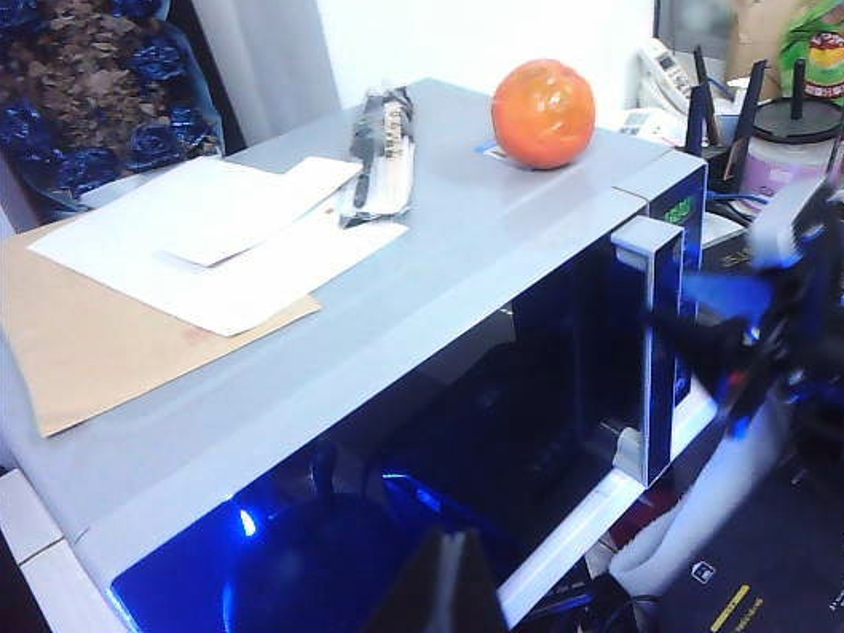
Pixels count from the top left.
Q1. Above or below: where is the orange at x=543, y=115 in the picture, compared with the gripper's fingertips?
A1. Above

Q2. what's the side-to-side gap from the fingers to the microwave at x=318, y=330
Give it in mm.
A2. Left: 105 millimetres

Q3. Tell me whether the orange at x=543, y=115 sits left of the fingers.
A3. No

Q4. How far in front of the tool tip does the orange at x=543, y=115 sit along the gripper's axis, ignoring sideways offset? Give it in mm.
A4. About 414 millimetres

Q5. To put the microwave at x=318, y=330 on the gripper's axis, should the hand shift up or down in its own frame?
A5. Down

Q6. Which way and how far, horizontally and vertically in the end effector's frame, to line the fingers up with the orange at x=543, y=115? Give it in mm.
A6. Right: 19 millimetres / down: 79 millimetres

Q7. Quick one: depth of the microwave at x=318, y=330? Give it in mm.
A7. About 397 millimetres

